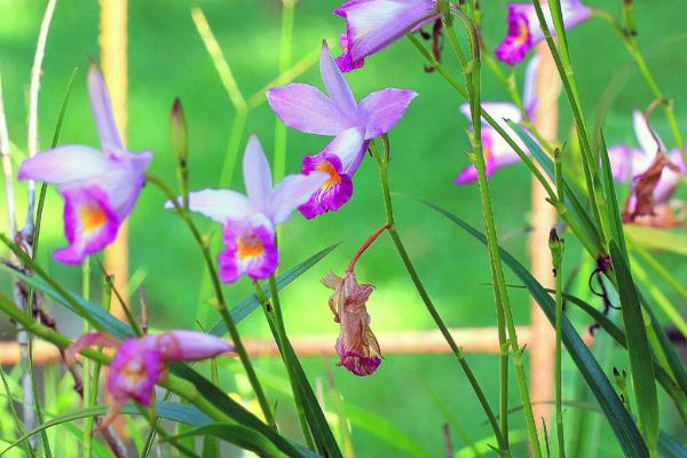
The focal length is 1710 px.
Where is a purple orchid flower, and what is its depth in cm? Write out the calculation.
Pixel: (92, 181)
Edge pixels: (80, 261), (96, 66)
Size in pixels = √((96 - 80)² + (261 - 66)²) = 196 px
Actual size ≈ 6.7 cm
Depth = focal length × actual size / size in pixels = 1710 × 6.7 / 196 = 58.5 cm
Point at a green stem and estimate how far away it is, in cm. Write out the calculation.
Pixel: (489, 228)
Edge pixels: (462, 15), (537, 455)
Size in pixels = √((537 - 462)² + (455 - 15)²) = 446 px
Actual size ≈ 17.2 cm
Depth = focal length × actual size / size in pixels = 1710 × 17.2 / 446 = 65.9 cm
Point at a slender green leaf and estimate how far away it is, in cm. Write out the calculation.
Pixel: (637, 348)
Edge pixels: (614, 241), (655, 449)
Size in pixels = √((655 - 614)² + (449 - 241)²) = 212 px
Actual size ≈ 8.7 cm
Depth = focal length × actual size / size in pixels = 1710 × 8.7 / 212 = 70.2 cm
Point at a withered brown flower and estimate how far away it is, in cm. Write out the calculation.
Pixel: (353, 323)
Edge pixels: (344, 275), (364, 374)
Size in pixels = √((364 - 344)² + (374 - 275)²) = 101 px
Actual size ≈ 4.3 cm
Depth = focal length × actual size / size in pixels = 1710 × 4.3 / 101 = 72.8 cm
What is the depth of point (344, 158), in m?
0.704
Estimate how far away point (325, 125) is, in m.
0.717
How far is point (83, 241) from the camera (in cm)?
58.8
